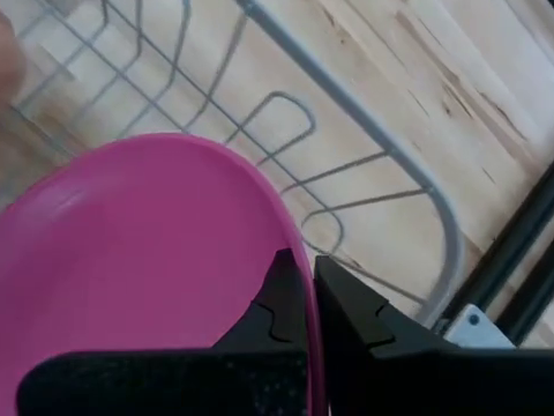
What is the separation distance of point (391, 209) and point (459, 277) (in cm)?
9.5

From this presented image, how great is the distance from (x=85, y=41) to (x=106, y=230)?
161 mm

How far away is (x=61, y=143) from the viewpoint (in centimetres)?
25.1

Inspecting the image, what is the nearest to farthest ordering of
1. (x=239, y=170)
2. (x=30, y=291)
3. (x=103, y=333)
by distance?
(x=239, y=170) → (x=103, y=333) → (x=30, y=291)

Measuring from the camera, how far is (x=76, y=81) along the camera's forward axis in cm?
25.3

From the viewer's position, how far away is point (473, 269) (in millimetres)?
342

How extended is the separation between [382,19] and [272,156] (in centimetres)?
15.1

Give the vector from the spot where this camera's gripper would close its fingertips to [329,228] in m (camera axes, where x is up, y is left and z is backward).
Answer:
(0.003, -0.032, -0.196)

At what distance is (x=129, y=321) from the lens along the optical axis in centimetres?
14.9

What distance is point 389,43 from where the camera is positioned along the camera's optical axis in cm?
31.4

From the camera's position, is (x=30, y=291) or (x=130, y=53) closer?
(x=30, y=291)

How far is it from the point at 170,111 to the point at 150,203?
0.136 metres

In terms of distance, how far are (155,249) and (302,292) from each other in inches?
3.51

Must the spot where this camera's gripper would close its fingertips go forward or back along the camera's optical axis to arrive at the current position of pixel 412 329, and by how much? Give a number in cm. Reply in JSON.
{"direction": "back", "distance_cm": 4.4}

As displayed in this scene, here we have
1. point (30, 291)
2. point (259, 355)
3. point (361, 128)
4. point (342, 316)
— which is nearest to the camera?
point (259, 355)

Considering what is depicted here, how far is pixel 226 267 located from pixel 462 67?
0.310 m

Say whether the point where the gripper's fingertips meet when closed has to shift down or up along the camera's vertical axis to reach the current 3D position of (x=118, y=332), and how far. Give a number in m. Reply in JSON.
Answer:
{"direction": "down", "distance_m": 0.031}

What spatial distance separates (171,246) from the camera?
0.146 metres

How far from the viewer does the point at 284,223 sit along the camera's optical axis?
108 millimetres

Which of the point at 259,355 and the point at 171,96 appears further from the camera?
the point at 171,96

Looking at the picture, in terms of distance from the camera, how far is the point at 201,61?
0.275 metres

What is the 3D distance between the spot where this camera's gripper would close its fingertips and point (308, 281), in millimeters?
23

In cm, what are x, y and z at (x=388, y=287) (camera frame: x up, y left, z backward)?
(-6.8, -9.6, -32.1)

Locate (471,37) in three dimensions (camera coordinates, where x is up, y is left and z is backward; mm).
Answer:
(154, -175, -335)

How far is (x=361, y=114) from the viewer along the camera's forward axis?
0.310 m

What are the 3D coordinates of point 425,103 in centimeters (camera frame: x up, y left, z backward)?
(9.1, -12.9, -32.5)

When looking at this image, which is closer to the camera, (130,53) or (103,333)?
(103,333)
